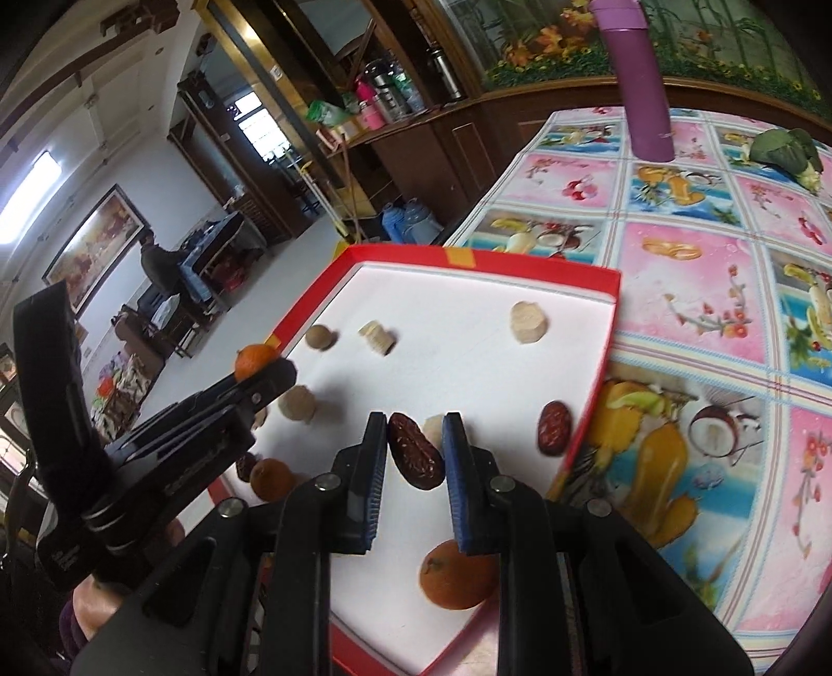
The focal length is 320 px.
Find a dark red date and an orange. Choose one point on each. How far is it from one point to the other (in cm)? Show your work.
Dark red date: at (416, 450), depth: about 11.7 cm
Orange: at (457, 574), depth: about 10.4 cm
Gap across the image: about 5.6 cm
Depth gap = 11.7 - 10.4 = 1.3 cm
Distance = sqrt(gap across the image^2 + depth gap^2) = sqrt(5.6^2 + 1.3^2) = 5.7 cm
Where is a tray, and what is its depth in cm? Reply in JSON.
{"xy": [520, 262], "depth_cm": 21.2}
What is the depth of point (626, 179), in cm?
26.3
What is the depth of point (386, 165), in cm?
152.1
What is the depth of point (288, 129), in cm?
173.5
